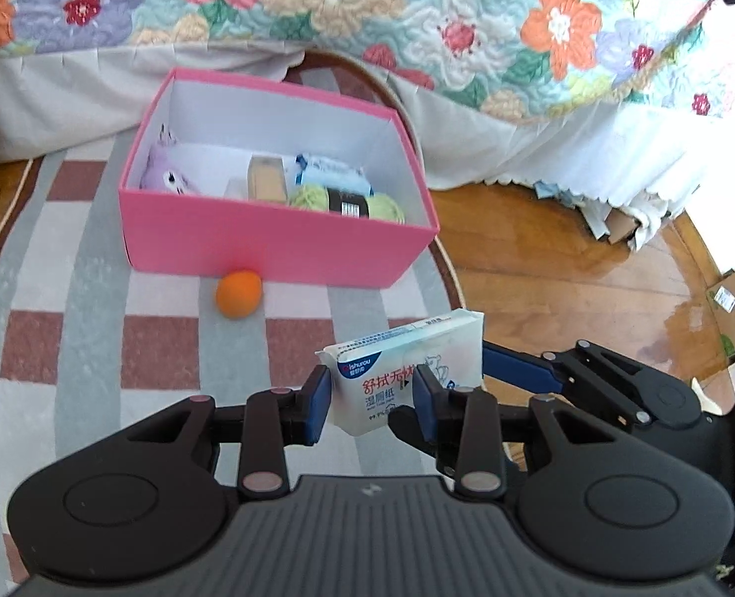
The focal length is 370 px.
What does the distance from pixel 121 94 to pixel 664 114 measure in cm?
85.6

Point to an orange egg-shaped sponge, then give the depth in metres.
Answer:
[239, 293], 0.317 metres

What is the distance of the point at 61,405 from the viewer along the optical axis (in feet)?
0.736

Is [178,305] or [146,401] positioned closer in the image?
[146,401]

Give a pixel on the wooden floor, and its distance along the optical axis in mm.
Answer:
(565,279), 640 mm

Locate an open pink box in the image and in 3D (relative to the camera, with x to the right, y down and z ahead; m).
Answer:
(276, 240), at (-0.079, -0.051, 0.315)

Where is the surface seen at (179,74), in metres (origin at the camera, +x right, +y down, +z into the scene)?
(-0.214, -0.252, 0.326)

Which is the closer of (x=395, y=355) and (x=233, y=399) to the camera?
(x=395, y=355)

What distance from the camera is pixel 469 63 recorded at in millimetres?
396

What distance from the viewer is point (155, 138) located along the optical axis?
0.330 m

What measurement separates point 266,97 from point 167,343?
30.0cm

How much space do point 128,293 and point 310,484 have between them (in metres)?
0.324

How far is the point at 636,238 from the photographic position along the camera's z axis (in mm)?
840

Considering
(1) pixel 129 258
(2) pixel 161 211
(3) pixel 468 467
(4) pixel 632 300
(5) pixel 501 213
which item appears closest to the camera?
(3) pixel 468 467

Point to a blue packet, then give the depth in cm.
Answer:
(331, 172), 39.3 cm

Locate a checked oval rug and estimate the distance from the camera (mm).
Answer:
(67, 289), 270 mm

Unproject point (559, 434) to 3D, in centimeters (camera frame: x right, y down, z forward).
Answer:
(4.4, 3.2, 7.3)

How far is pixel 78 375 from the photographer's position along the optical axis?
24.3cm

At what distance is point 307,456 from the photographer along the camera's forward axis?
302 mm

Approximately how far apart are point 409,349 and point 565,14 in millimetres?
538

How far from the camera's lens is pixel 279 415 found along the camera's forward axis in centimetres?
9.7

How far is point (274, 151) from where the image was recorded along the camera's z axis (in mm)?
466

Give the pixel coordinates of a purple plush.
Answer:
(166, 177)
